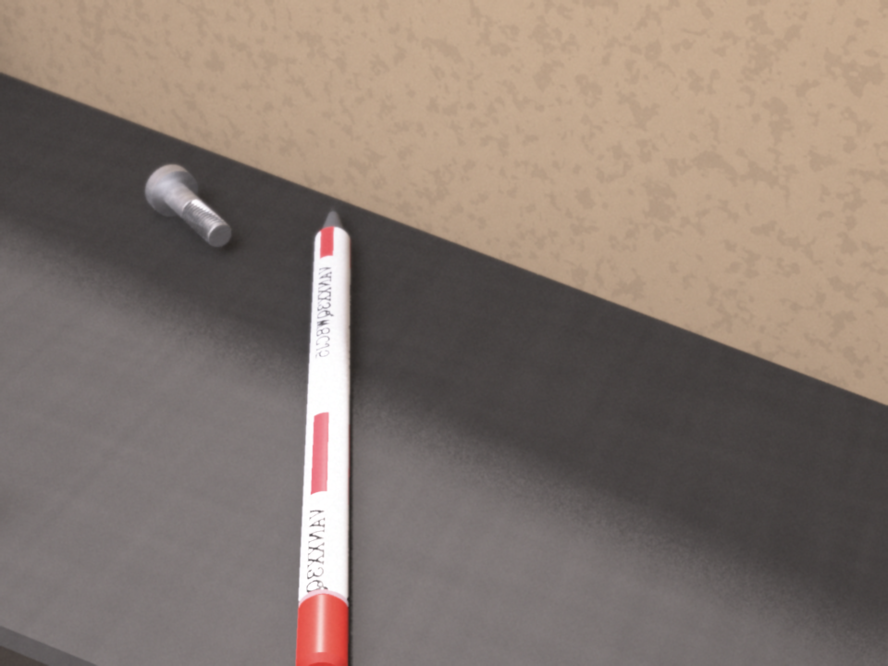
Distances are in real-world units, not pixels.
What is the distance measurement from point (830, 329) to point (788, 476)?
0.031 meters

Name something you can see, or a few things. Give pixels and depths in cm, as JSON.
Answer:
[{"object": "pen", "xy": [326, 459], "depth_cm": 20.4}]

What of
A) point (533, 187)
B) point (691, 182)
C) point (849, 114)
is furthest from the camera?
point (533, 187)

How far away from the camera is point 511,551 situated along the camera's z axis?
19.8 centimetres

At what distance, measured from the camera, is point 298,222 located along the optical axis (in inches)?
10.79

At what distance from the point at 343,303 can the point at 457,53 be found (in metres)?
0.055

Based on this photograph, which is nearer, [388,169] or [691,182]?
[691,182]

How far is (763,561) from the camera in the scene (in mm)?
196

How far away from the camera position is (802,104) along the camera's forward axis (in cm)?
20.2

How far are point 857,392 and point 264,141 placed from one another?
0.479ft

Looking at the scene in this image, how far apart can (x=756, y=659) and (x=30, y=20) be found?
242 millimetres

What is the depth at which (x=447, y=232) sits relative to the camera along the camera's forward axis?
26.7cm

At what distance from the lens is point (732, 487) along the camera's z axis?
208mm

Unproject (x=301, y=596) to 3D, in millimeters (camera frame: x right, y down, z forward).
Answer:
(-22, 40, 184)

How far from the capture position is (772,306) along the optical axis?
227 millimetres

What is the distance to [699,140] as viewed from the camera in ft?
0.711

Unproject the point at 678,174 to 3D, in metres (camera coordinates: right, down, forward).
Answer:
(0.044, -0.029, 0.223)

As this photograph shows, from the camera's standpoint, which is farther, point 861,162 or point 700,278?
point 700,278
